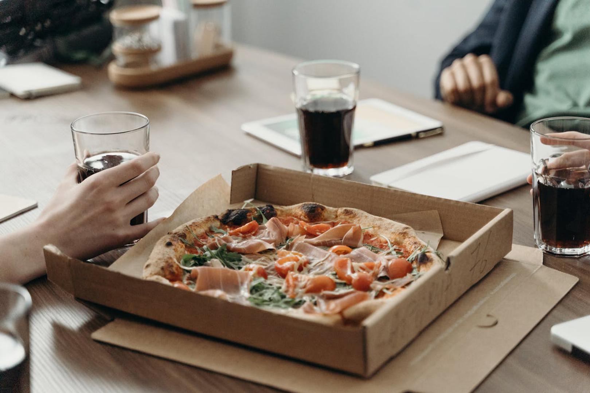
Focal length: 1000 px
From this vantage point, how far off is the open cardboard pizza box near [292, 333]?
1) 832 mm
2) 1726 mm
1)
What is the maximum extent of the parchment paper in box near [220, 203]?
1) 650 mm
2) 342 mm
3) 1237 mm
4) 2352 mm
2)
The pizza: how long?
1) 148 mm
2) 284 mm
2)
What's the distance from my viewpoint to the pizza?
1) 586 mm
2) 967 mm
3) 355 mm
2)
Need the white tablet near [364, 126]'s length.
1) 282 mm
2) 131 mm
1)
